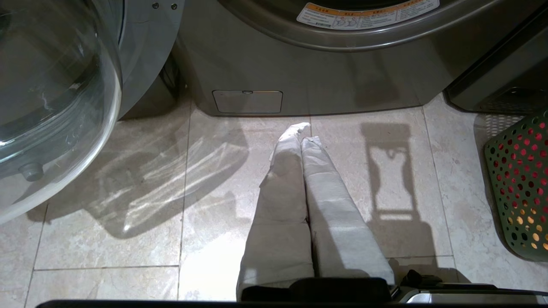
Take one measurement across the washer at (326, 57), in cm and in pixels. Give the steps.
Actual size ≈ 62.6 cm
Edges: (176, 57), (480, 57)
Size in pixels = 480 − 176 = 304 px
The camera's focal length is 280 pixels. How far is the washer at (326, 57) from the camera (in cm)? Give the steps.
Depth = focal length × actual size ÷ size in pixels = 280 × 62.6 ÷ 304 = 57.7 cm
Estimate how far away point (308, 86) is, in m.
0.625
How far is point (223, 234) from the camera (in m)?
0.677
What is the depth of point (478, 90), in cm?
70.6
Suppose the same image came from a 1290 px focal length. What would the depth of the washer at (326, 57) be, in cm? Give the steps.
Depth = focal length × actual size ÷ size in pixels = 1290 × 62.6 ÷ 304 = 265.6 cm
